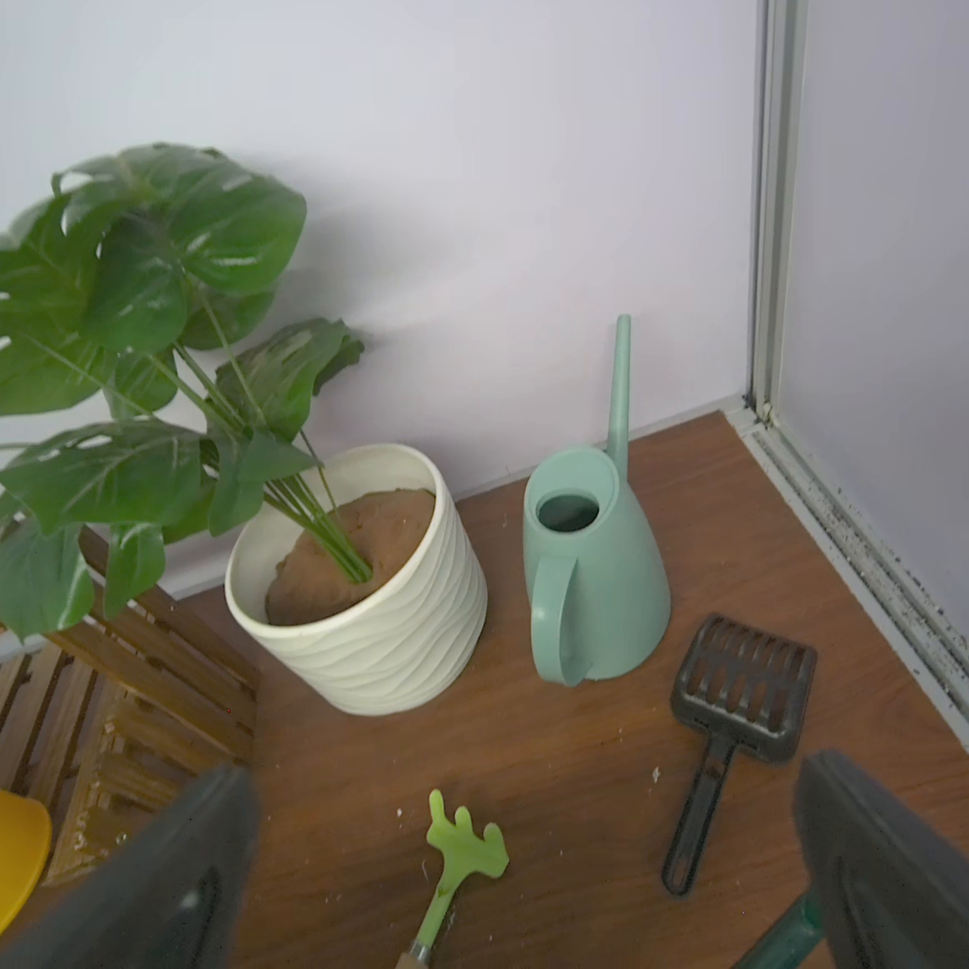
Query: How far away from the viewer does the white plant pot at (x=376, y=657) sit, in mm?
Result: 467 mm
Query: Operator check: the white plant pot at (x=376, y=657) left or right of TCP?
Result: left
